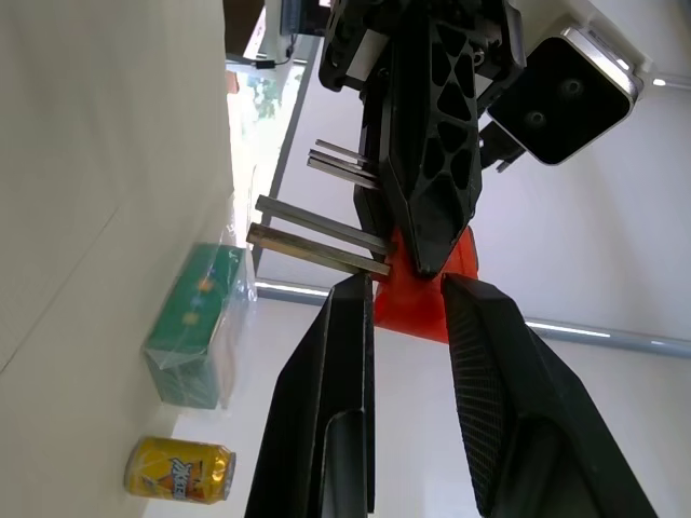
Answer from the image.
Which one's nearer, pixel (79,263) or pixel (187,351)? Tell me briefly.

Closer: pixel (79,263)

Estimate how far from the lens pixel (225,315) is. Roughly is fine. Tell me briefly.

It's 484 mm away.

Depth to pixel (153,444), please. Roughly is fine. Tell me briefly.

432 mm from the camera.

